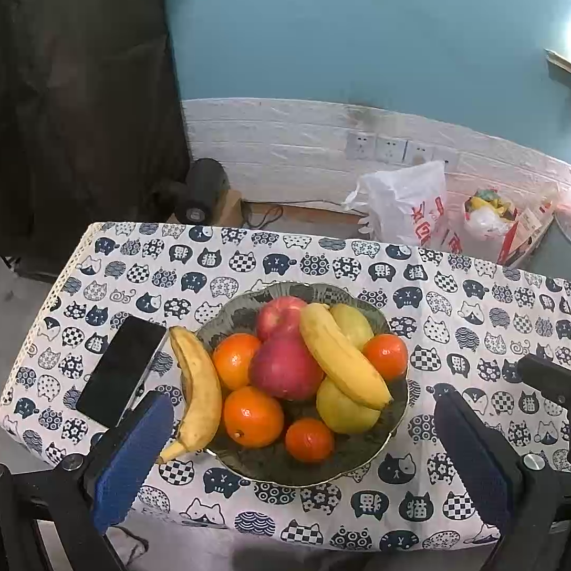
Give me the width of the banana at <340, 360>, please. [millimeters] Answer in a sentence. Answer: The banana at <340, 360> is approximately 32 millimeters in width.
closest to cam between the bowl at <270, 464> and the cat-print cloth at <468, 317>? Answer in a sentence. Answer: Of the two, the bowl at <270, 464> and the cat-print cloth at <468, 317>, the one nearest the camera is the bowl.
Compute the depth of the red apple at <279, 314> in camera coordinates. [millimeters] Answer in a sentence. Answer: The red apple at <279, 314> has a depth from the camera of 360 millimeters.
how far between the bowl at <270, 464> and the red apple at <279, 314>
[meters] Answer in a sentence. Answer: The Euclidean distance from the bowl at <270, 464> to the red apple at <279, 314> measures 0.163 meters.
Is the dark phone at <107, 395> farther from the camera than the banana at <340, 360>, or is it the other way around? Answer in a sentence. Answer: Between the dark phone at <107, 395> and the banana at <340, 360>, the object deeper in the scene is the dark phone.
